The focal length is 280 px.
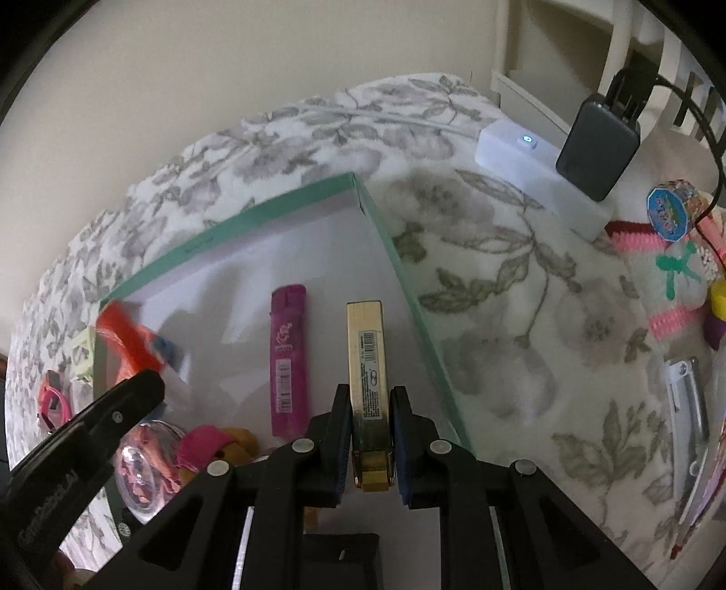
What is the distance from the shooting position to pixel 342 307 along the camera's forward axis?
0.502 ft

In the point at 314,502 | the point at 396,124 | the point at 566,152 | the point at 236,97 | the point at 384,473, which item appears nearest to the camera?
the point at 314,502

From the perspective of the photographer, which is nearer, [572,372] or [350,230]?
[572,372]

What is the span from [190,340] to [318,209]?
0.122 metres

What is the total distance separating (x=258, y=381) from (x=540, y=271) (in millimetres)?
181

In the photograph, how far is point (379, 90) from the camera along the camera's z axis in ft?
0.823

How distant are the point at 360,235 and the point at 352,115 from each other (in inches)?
6.65

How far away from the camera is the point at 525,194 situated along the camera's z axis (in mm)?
172

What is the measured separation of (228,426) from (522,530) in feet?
0.487

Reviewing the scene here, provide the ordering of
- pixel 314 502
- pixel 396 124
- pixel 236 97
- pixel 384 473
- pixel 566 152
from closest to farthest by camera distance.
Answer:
pixel 314 502 < pixel 384 473 < pixel 566 152 < pixel 396 124 < pixel 236 97

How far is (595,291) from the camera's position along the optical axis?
0.458 feet

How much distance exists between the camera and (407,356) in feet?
0.456

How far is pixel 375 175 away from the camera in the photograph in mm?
191

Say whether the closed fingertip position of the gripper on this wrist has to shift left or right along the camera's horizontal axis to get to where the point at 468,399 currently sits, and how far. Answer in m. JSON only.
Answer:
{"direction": "right", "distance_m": 0.050}

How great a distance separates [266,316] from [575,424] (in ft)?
0.623

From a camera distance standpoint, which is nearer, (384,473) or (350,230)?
(384,473)

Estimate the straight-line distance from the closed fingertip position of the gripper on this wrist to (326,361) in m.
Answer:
0.031

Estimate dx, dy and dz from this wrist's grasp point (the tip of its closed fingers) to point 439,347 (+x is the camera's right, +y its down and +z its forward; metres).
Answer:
(0.036, -0.022, 0.013)

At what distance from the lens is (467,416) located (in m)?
0.128

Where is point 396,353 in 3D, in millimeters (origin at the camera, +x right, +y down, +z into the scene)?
(14, 17, 140)

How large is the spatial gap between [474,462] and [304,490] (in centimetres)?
5.0

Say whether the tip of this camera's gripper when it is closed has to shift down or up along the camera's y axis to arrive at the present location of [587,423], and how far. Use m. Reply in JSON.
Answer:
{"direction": "down", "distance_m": 0.022}

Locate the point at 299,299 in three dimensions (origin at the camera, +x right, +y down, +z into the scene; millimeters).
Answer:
(-37, -11, 149)

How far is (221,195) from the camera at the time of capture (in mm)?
211

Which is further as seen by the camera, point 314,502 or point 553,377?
point 553,377

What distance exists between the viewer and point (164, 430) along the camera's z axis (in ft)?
0.399

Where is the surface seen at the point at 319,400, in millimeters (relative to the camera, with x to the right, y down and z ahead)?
(-24, 41, 137)
